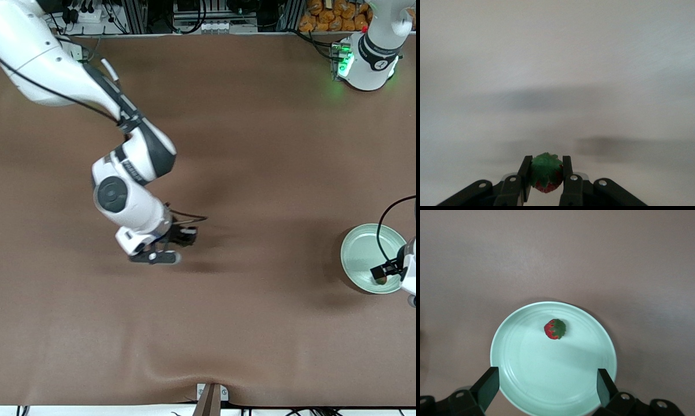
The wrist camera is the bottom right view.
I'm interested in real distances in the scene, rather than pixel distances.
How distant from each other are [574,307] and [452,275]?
0.215m

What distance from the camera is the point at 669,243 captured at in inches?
9.19

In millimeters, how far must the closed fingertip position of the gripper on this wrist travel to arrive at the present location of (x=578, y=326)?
112

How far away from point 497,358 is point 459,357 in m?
0.089

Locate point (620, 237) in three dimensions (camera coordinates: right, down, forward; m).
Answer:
(0.089, -0.112, 0.240)

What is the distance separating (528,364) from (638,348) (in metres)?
0.182

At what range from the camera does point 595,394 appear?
10.50 inches

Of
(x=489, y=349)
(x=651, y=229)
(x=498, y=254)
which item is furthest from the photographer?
(x=489, y=349)

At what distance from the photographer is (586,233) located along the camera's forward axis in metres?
0.244

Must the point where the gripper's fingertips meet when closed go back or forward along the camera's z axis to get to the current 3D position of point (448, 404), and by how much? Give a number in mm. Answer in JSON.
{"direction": "back", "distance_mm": 66}

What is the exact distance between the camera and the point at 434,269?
11.09 inches

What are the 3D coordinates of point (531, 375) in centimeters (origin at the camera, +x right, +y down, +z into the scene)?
(-4.8, 10.5, 28.7)

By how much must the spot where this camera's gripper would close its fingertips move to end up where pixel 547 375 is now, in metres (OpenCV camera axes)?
(-0.008, 0.041, 0.119)

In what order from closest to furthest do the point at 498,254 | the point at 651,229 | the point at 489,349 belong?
the point at 651,229 → the point at 498,254 → the point at 489,349

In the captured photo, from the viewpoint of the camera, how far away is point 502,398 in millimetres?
311

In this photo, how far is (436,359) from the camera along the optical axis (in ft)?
1.027

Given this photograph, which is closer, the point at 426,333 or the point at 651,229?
the point at 651,229

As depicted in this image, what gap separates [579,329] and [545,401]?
14.3 cm

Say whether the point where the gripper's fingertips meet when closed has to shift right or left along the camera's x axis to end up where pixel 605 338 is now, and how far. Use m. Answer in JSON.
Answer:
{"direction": "right", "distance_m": 0.078}

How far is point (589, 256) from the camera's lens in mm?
249

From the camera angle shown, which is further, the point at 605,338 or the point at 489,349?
the point at 489,349

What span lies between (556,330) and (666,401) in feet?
0.528

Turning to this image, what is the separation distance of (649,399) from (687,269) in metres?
0.213

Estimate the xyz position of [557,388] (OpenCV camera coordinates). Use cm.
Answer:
(-0.3, 12.7, 28.4)

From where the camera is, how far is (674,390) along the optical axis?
268mm

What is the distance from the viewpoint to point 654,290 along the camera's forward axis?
24.6 centimetres

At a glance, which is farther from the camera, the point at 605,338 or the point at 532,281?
the point at 532,281
